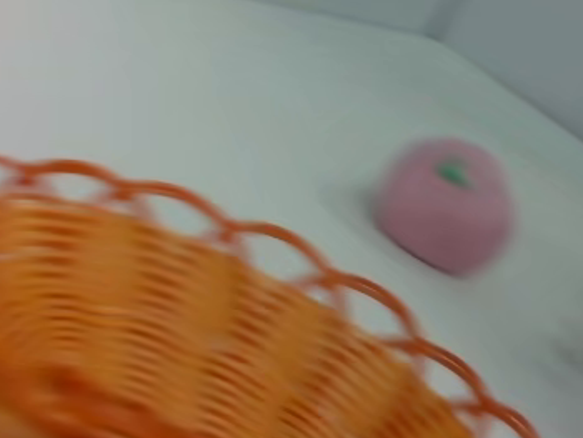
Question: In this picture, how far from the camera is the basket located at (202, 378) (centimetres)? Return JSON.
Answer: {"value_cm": 27.9}

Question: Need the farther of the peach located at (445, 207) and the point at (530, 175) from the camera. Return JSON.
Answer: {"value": "point at (530, 175)"}

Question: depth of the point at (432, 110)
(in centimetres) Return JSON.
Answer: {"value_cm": 68.4}

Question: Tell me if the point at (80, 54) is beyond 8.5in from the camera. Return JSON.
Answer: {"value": true}

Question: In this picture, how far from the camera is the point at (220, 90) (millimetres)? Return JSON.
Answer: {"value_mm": 510}

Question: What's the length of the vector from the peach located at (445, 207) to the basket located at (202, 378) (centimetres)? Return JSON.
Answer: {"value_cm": 18.5}

